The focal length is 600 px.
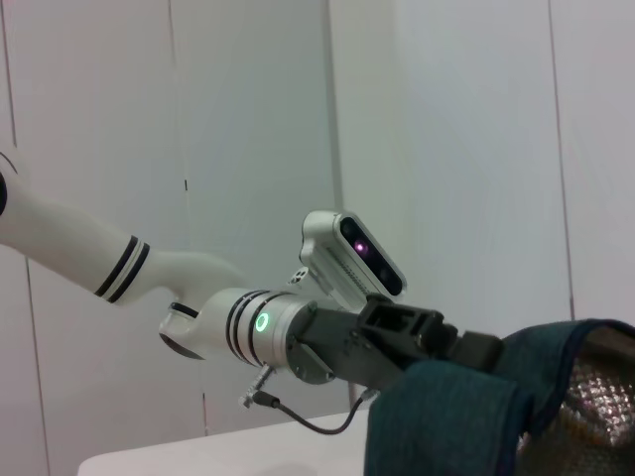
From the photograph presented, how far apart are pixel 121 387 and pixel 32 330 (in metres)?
0.242

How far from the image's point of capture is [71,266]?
1.502 ft

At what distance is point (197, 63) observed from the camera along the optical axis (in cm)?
143.0

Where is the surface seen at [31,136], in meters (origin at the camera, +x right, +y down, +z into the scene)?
(-0.674, -0.239, 1.396)

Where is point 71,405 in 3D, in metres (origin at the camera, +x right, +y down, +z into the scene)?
(-0.592, 0.388, 1.423)

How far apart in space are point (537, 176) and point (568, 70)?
12.6 centimetres

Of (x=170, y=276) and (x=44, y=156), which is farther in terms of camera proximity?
(x=44, y=156)

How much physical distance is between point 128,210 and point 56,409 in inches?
19.37

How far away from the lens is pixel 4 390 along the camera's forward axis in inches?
54.71

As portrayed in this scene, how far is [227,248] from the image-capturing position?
146.7 cm

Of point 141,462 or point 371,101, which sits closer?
point 141,462

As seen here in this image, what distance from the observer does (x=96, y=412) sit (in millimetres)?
1435

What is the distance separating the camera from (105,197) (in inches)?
56.02

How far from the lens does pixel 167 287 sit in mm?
490

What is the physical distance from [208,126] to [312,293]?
3.515 ft

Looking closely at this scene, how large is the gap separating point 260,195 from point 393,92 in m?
0.500

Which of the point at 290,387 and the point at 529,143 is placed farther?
the point at 290,387

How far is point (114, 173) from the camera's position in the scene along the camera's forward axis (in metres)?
1.424

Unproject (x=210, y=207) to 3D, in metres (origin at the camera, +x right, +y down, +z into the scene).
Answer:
(-0.275, -0.078, 1.456)

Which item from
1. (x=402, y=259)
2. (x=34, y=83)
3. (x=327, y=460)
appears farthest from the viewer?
(x=34, y=83)

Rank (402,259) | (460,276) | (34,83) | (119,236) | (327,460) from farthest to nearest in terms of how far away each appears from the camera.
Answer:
(34,83), (402,259), (460,276), (327,460), (119,236)

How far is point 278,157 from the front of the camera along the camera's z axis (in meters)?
1.472

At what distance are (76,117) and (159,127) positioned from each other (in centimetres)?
18.5
